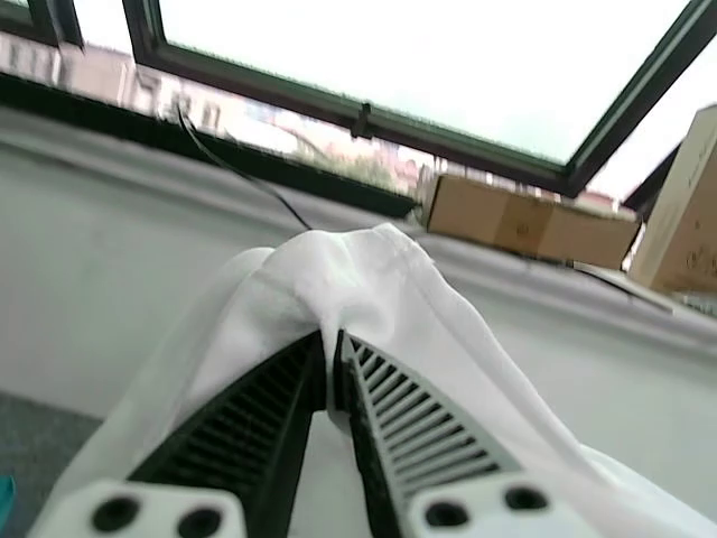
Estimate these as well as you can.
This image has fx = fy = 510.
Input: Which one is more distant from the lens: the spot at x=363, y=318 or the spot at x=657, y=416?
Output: the spot at x=657, y=416
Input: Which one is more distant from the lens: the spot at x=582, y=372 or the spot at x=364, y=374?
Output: the spot at x=582, y=372
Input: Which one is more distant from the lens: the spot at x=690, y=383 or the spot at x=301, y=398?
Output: the spot at x=690, y=383
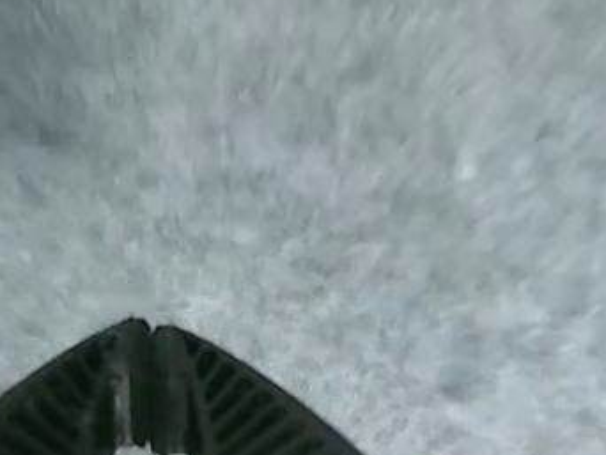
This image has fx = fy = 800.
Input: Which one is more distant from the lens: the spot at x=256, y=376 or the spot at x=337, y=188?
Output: the spot at x=337, y=188
